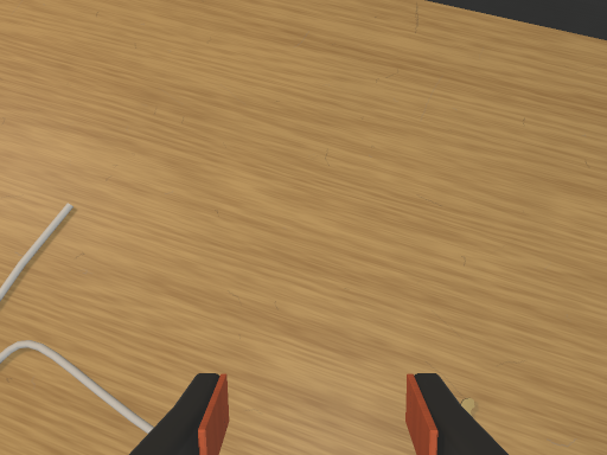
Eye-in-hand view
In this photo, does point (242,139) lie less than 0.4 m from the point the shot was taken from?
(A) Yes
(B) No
A
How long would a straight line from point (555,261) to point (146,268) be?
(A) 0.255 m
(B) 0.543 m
A
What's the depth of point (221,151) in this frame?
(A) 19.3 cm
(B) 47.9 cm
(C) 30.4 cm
C
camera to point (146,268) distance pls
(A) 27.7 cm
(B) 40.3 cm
A
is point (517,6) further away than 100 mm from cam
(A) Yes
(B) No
A
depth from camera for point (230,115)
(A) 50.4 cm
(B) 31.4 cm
B
